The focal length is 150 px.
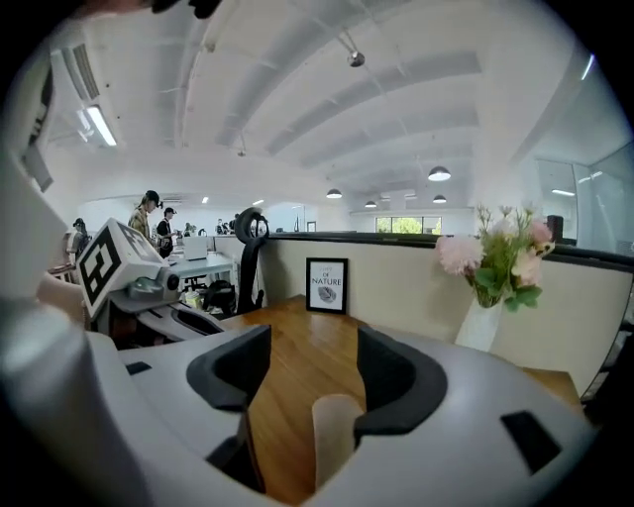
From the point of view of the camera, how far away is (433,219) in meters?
4.340

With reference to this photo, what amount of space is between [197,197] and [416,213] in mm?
7185

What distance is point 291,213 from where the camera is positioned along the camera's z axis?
490.1cm

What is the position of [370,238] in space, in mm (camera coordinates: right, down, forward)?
(178, -42, 469)

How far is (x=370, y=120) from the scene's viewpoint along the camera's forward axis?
8.394 feet

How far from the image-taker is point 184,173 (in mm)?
2834

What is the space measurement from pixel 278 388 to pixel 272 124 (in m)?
4.184

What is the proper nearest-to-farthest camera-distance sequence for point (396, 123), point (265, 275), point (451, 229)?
point (265, 275)
point (396, 123)
point (451, 229)

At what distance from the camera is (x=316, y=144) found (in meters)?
3.566

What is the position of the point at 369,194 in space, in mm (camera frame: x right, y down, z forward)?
(2008, -2152, 5318)

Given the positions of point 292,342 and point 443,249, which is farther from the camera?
point 292,342

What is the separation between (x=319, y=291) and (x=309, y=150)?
4508 mm

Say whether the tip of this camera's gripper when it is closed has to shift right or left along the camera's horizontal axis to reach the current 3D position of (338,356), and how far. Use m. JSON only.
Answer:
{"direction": "right", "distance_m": 0.061}

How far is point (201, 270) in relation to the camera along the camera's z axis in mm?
1133

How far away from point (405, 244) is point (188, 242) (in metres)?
1.909

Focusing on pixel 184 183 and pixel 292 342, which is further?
pixel 184 183

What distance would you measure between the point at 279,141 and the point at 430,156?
164.64 inches

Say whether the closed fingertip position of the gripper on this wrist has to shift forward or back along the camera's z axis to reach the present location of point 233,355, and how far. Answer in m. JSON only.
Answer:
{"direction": "back", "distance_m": 0.052}

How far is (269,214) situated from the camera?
4684 mm

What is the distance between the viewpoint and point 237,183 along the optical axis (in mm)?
3736

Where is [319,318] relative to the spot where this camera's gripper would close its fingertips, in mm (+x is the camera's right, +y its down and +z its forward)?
(18, 182, 389)

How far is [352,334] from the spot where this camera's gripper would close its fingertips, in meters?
0.370

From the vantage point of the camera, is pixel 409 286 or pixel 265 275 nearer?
pixel 409 286

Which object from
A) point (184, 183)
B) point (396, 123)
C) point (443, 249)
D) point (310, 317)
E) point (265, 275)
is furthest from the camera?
point (184, 183)

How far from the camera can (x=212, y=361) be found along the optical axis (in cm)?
4.3

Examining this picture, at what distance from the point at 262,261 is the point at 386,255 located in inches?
31.93

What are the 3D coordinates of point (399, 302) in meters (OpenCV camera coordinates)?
(0.241, 0.149, 0.386)
